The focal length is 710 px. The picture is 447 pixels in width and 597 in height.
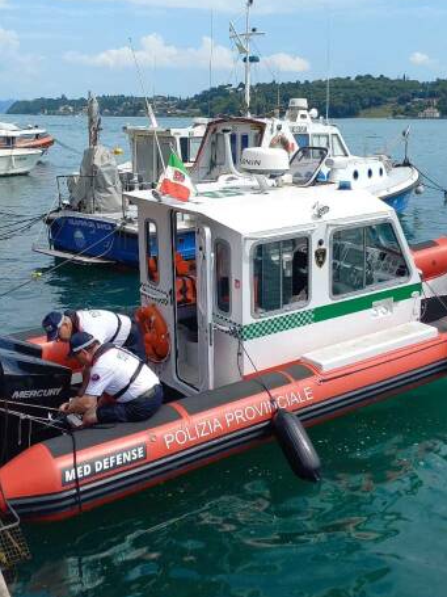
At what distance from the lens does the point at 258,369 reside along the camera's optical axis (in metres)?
7.02

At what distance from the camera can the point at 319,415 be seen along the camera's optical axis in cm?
701

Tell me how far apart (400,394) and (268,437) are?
194 cm

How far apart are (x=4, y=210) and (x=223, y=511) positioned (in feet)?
73.2

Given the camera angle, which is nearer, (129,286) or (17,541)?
(17,541)

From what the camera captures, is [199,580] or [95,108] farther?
[95,108]

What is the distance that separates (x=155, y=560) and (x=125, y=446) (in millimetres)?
899

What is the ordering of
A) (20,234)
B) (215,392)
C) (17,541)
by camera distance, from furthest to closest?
1. (20,234)
2. (215,392)
3. (17,541)

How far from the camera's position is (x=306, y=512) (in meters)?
6.36

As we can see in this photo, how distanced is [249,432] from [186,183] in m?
2.41

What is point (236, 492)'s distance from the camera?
6594 mm

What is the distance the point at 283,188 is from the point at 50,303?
676cm

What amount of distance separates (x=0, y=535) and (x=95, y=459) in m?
0.88

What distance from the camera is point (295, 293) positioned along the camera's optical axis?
710 cm

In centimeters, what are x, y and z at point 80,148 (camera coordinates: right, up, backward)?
(-1523, 1593, -7398)

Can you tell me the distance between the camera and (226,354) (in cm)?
700

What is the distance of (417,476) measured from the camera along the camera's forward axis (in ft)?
22.9

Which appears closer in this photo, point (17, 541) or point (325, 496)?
point (17, 541)

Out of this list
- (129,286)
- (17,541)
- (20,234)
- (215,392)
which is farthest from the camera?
(20,234)

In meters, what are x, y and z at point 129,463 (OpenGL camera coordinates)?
(-0.77, -1.34, -5.91)

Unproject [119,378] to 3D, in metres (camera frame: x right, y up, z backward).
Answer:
(-0.88, -0.67, -6.06)

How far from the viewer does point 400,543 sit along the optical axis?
5976 millimetres

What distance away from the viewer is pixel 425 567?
18.7 ft
